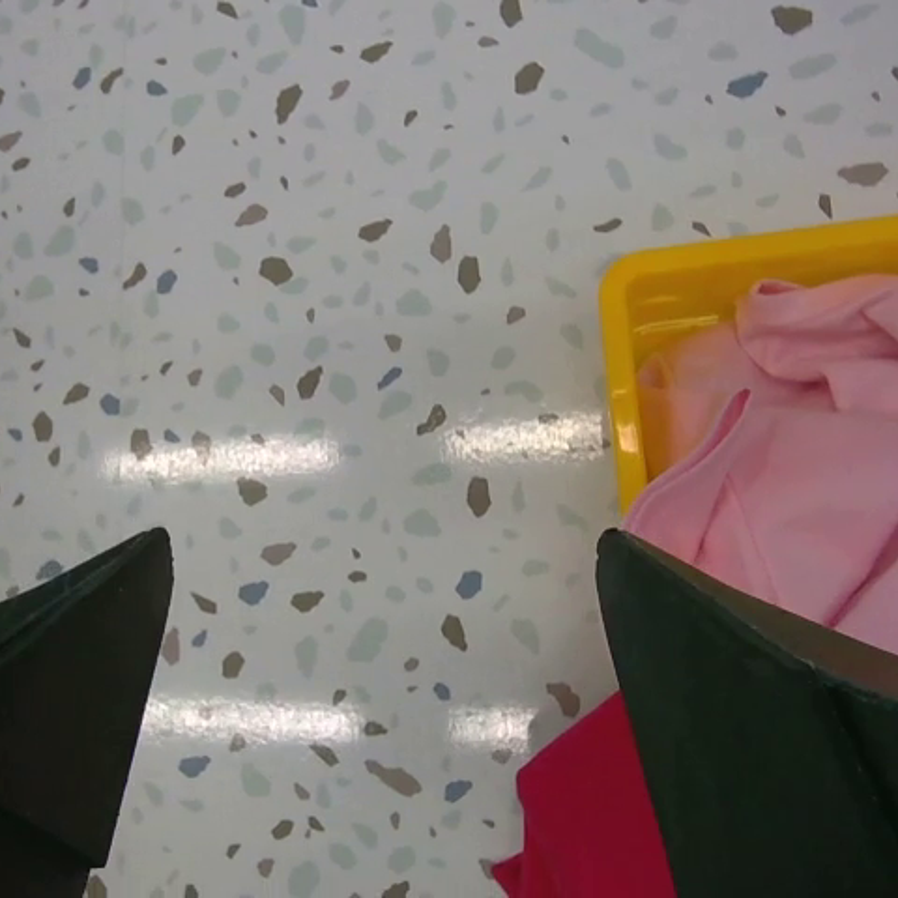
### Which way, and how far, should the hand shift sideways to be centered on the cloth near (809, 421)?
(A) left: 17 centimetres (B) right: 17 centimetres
B

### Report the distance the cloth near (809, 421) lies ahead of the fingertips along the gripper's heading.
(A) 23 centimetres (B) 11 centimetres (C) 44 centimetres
B

